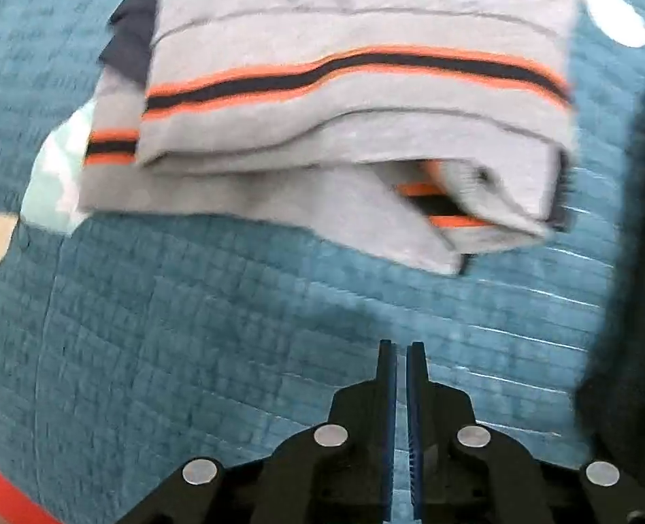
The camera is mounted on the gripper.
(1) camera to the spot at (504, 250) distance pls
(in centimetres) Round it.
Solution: 13cm
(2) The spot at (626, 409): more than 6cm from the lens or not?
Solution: yep
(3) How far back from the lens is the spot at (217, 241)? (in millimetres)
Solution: 147mm
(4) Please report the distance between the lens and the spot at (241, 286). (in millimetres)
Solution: 144mm
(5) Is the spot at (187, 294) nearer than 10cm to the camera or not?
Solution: nope
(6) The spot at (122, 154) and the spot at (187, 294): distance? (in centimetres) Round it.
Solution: 6cm
